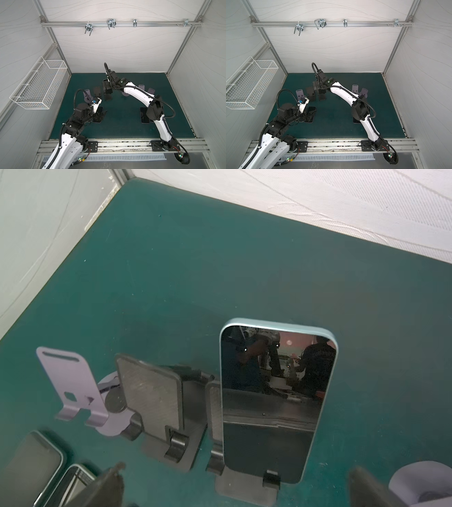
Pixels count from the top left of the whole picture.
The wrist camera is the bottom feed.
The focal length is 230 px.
The gripper should point straight at the black phone stand at pixel (245, 492). How far must it move in each in-plane direction in centimetres? Reply in plain English.
Answer:
1.3 cm right and 16.0 cm down in the gripper's own frame.
Would the hand remain short of the black phone stand at pixel (245, 492) following a 15 cm forward move along its axis?
Answer:
No.
